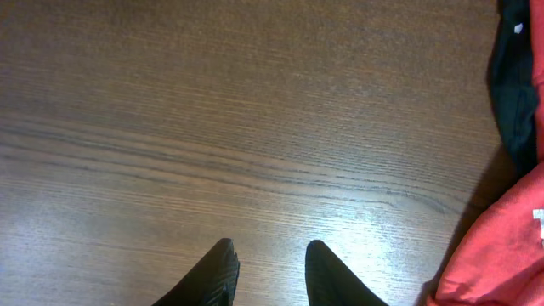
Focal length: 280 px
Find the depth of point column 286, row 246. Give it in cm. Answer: Approx. 24 centimeters
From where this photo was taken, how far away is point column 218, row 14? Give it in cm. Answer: Approx. 19 centimeters
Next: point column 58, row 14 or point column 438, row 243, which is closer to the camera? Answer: Point column 58, row 14
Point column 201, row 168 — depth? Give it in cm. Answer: Approx. 22 centimeters
